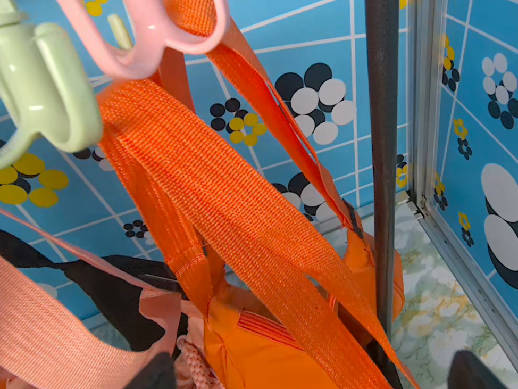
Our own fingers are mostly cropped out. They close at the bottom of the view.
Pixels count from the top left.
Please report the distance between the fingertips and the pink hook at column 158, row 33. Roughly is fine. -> Approximately 12 cm
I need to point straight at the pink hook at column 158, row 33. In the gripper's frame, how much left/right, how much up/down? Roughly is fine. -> 6 cm left, then 7 cm up
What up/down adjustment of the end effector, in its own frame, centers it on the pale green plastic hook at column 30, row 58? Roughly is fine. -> 7 cm up
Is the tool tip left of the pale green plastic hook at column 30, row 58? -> No
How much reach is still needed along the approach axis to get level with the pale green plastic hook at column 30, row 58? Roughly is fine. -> Approximately 6 cm
